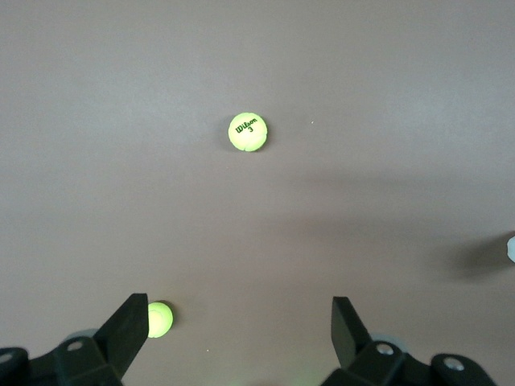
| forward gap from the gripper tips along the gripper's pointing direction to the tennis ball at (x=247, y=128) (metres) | 0.383 |
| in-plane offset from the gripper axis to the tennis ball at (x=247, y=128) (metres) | left: 0.012, up: 0.146 |
